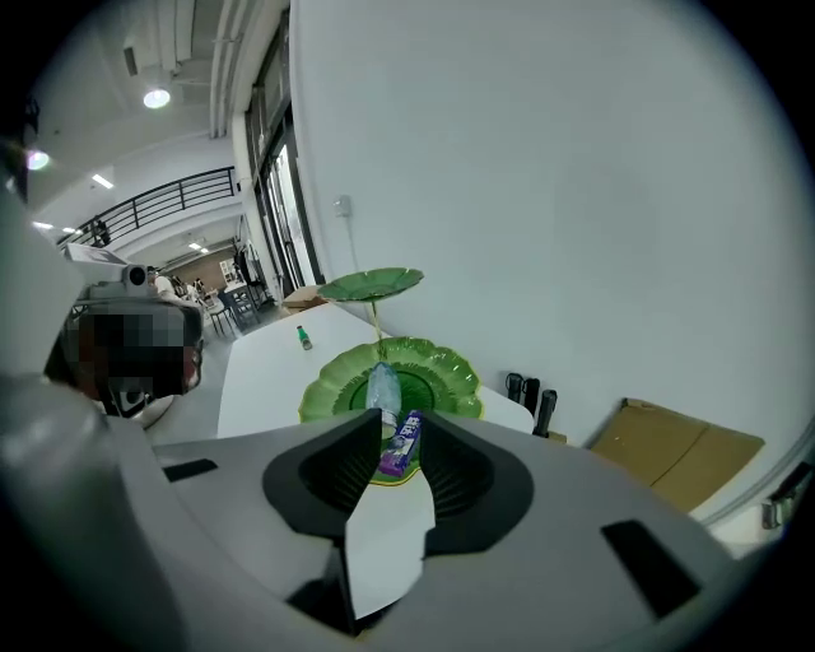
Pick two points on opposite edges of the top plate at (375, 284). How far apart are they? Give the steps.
Actual size ≈ 16.5 cm
Edge pixels: (320, 295), (423, 276)
Size in the image = √((423 − 320)² + (295 − 276)²) = 105 px
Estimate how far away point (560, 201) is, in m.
0.293
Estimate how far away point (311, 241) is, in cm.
195.0
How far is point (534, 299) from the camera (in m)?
0.421
